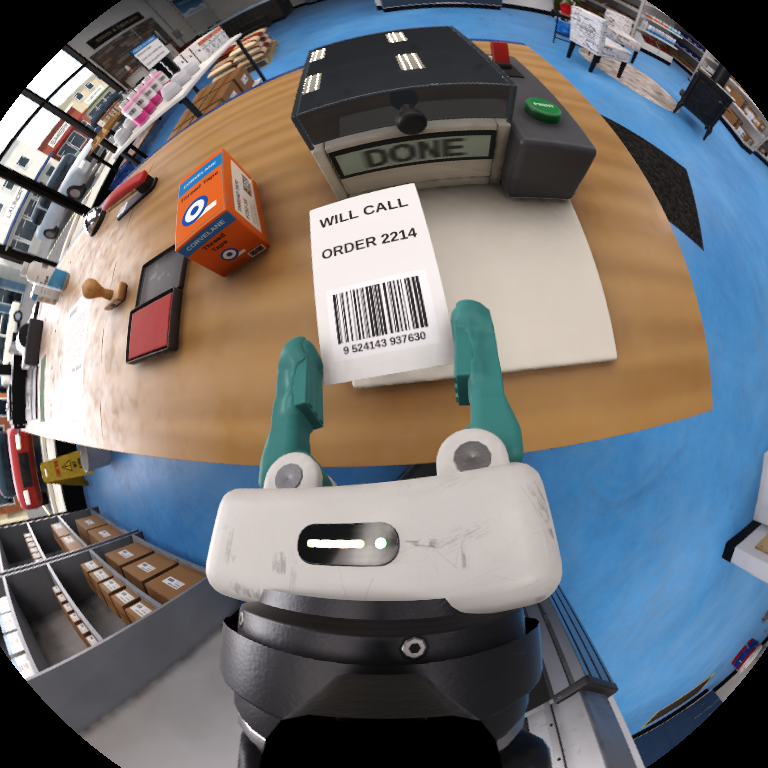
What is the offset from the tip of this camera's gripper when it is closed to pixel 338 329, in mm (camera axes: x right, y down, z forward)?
(-20, -5, 4)

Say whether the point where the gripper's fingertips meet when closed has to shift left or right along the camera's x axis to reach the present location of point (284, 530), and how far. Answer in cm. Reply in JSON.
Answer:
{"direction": "left", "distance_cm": 1.9}

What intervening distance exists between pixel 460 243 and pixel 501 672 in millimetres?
224

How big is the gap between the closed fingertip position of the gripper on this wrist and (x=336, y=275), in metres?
0.040

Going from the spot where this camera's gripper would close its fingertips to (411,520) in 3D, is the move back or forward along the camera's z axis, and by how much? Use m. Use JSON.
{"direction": "back", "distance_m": 0.078}

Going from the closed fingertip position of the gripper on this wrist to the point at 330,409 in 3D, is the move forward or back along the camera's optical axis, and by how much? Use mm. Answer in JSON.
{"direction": "forward", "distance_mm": 86}

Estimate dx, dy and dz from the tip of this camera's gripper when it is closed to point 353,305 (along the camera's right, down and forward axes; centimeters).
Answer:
(-1.4, -1.6, 0.3)

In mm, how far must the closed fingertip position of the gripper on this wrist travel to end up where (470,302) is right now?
41

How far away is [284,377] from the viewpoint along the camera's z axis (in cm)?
10.9

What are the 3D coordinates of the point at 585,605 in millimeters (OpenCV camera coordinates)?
(1044, 1147, 854)

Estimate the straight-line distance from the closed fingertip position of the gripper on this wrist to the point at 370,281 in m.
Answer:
0.028

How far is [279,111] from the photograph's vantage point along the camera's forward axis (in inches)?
9.93

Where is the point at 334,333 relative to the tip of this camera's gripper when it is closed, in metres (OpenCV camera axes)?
(-0.022, -0.003, 0.004)

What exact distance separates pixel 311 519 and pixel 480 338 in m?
0.078

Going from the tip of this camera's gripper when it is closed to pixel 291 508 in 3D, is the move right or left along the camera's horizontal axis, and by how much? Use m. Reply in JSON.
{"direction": "left", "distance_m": 0.018}

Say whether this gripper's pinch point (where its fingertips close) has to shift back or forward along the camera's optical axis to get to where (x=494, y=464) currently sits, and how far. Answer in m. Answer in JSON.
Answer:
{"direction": "back", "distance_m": 0.060}

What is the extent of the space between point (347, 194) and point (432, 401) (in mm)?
182

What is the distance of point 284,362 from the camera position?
113 millimetres

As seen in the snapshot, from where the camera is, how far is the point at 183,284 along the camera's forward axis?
249 mm

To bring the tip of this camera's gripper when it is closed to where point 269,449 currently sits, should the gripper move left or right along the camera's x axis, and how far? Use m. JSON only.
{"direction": "left", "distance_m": 0.037}
